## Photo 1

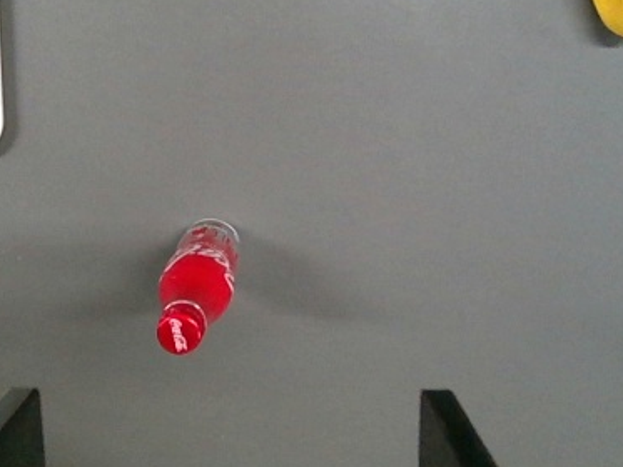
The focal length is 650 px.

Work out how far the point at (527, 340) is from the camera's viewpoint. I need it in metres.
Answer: Approx. 0.611 m.
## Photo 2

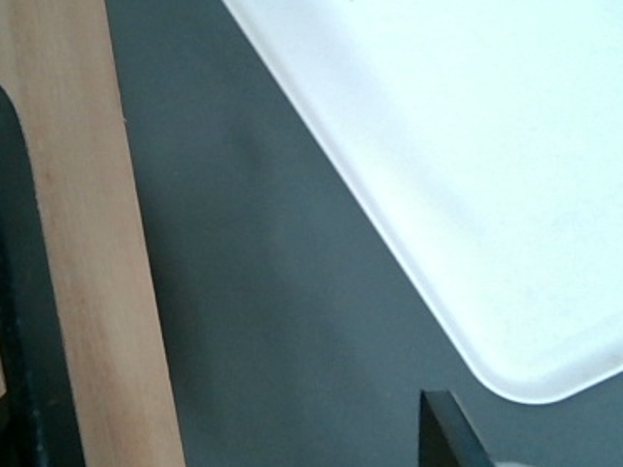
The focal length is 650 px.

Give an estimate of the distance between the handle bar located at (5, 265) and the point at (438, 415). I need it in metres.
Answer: Approx. 0.088 m.
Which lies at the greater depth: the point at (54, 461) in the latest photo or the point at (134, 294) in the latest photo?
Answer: The point at (134, 294) in the latest photo.
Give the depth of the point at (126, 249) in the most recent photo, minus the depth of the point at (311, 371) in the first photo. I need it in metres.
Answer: -0.364 m.
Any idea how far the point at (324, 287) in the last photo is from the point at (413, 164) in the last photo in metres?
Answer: Approx. 0.094 m.
